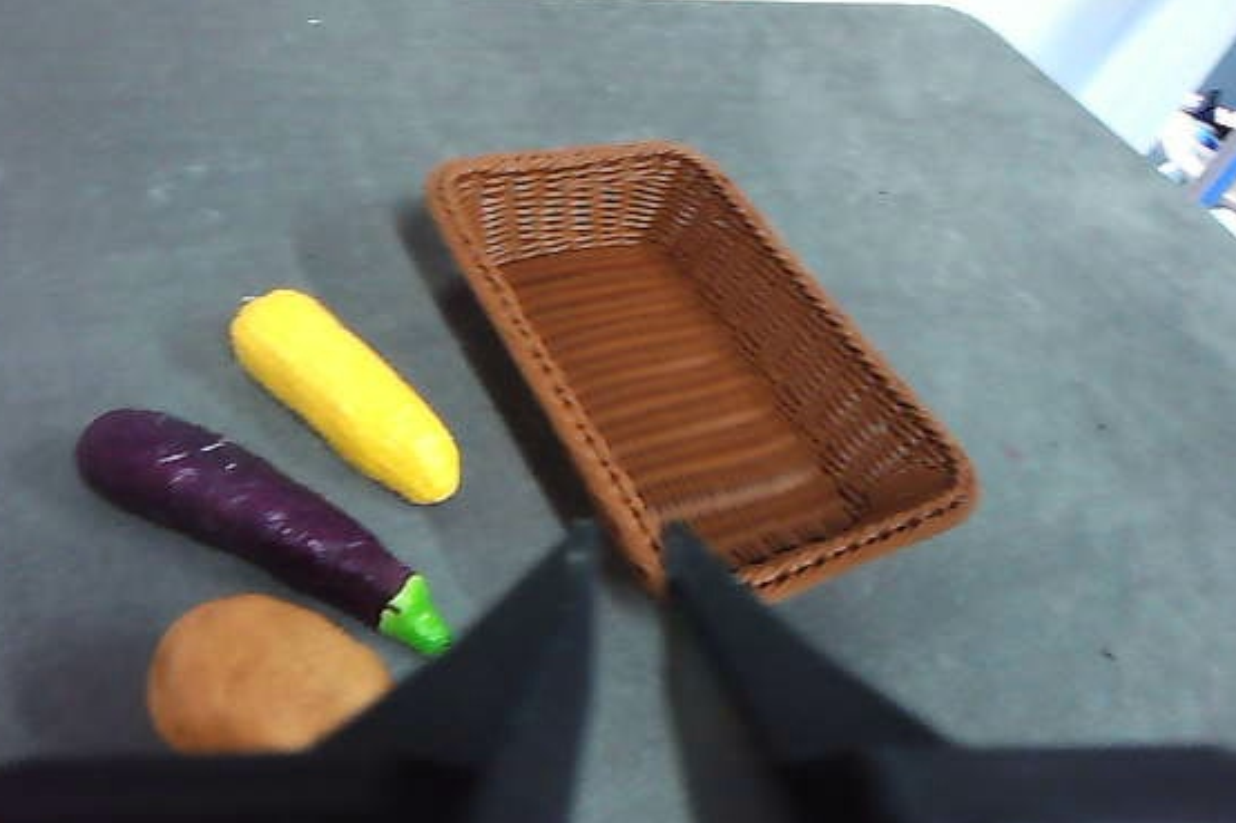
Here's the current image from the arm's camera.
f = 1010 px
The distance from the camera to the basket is 57 cm.
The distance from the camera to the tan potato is 33 cm.
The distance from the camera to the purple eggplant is 40 cm.
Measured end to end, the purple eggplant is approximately 15 cm.
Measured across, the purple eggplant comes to 3 cm.
